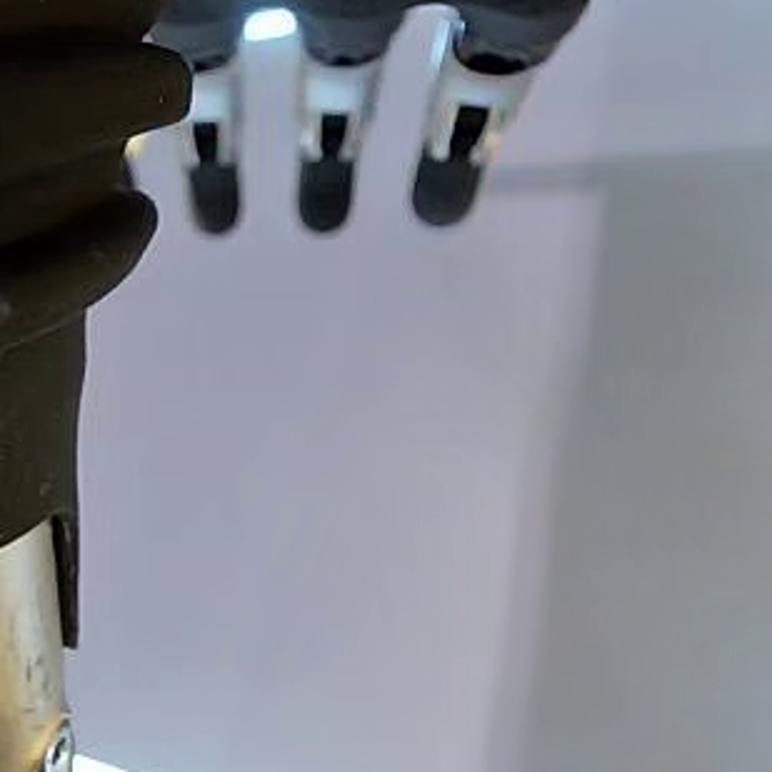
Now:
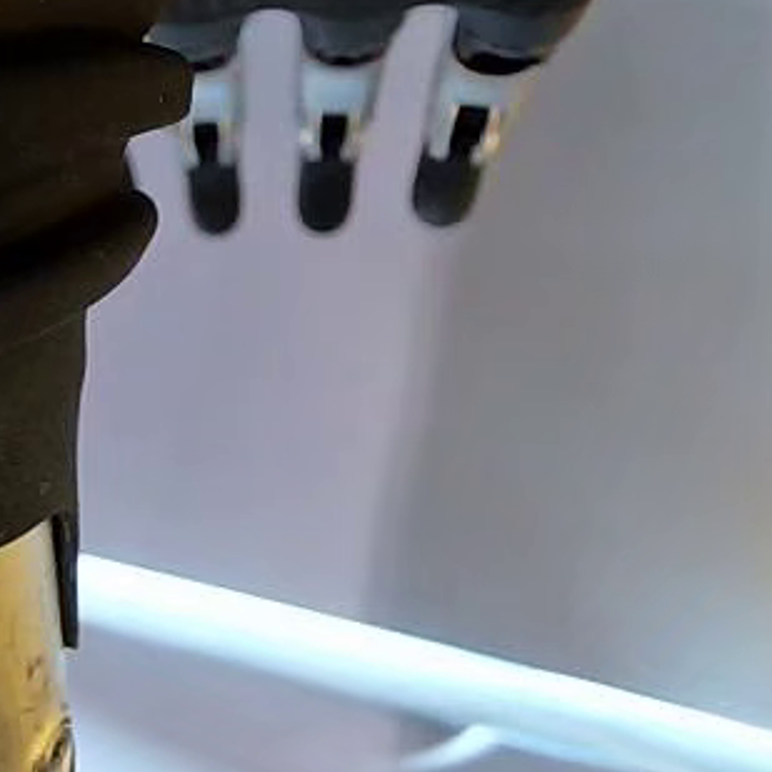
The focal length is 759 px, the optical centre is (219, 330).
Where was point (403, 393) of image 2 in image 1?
[519, 591]
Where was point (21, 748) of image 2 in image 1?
on the gripper
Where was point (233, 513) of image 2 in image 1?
[326, 728]
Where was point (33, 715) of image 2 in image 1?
on the gripper
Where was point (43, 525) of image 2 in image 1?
on the gripper
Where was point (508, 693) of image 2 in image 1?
out of view
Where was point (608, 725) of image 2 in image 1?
out of view
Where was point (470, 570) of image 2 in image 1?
out of view
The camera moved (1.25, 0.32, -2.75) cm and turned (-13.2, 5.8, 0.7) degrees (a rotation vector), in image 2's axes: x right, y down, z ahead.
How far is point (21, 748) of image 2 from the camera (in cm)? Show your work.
Match in image 1: it moves with the camera, so can't triangulate
Depth: about 9.0 cm
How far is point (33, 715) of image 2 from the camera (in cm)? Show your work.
Match in image 1: it moves with the camera, so can't triangulate
Depth: about 8.9 cm
